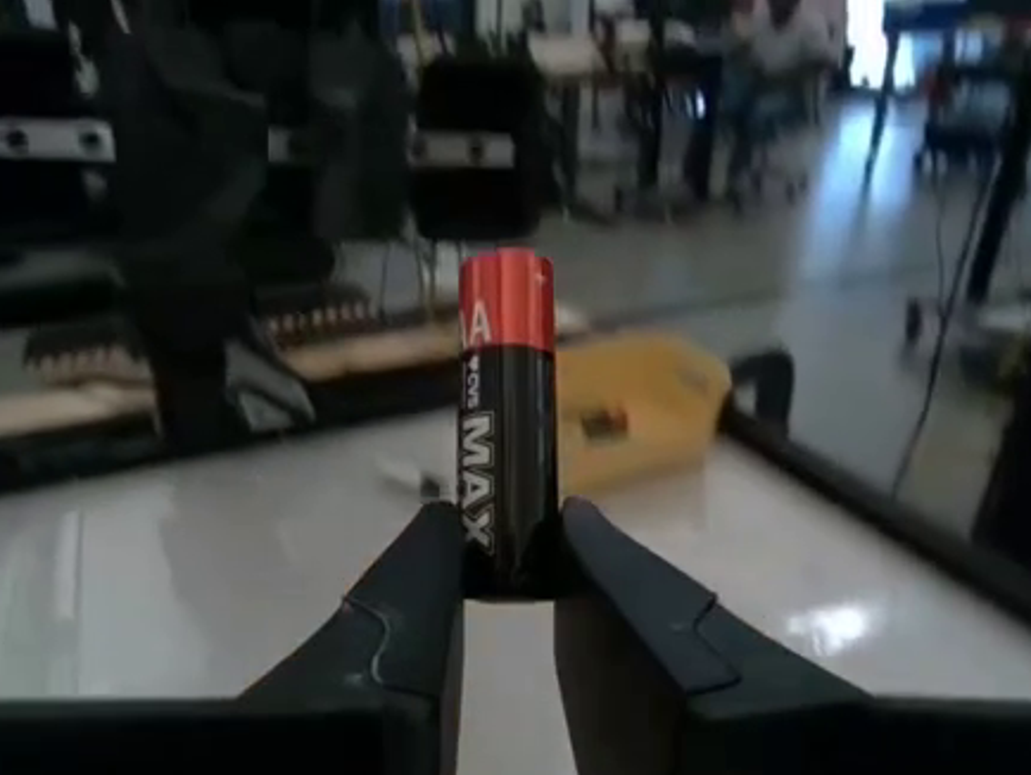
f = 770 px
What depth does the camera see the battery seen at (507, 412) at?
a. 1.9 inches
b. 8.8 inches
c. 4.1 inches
c
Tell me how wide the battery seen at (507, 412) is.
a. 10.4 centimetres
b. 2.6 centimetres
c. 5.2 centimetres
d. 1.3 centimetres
d
